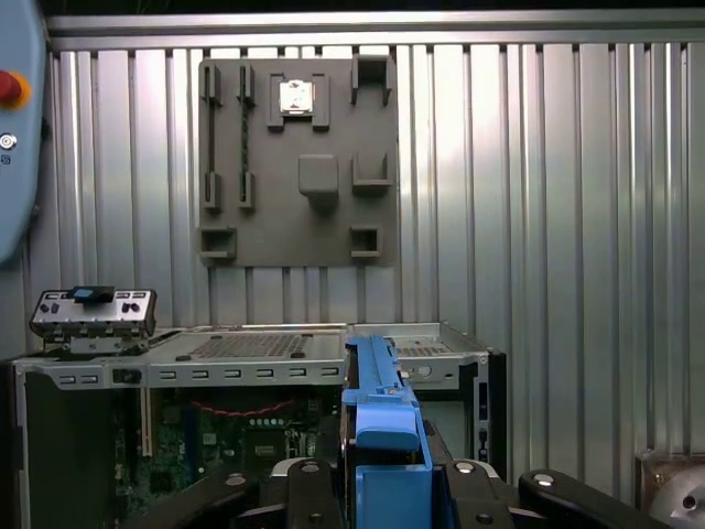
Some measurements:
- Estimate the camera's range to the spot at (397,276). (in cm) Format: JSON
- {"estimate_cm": 47.2}
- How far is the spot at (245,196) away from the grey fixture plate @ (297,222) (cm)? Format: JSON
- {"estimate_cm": 6.0}
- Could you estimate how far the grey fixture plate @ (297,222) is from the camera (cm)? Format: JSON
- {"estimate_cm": 46.1}
